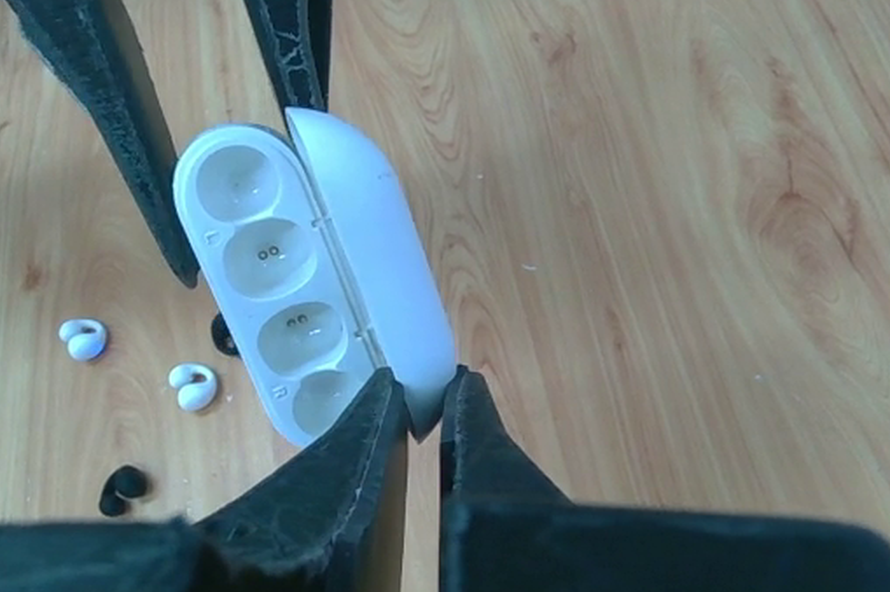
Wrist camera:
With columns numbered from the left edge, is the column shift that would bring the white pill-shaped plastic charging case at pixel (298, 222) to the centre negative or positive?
positive
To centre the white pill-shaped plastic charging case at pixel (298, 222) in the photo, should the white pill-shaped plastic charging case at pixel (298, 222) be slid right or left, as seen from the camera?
right
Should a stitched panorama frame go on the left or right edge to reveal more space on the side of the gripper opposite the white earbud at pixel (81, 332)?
right
